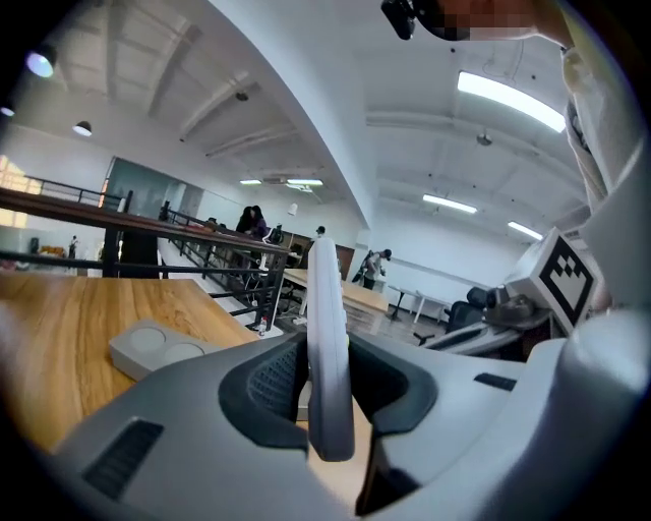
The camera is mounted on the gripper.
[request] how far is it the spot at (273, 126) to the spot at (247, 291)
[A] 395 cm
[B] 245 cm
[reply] [A] 395 cm
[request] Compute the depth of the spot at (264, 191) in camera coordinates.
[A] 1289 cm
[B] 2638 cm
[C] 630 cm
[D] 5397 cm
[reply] [C] 630 cm
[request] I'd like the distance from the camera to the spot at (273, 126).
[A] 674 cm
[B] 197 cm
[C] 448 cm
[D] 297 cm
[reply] [D] 297 cm
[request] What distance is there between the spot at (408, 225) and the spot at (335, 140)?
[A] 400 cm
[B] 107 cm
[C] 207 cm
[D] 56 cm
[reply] [A] 400 cm
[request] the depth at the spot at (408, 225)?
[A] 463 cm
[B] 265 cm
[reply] [A] 463 cm
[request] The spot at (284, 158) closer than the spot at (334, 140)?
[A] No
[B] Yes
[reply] [A] No
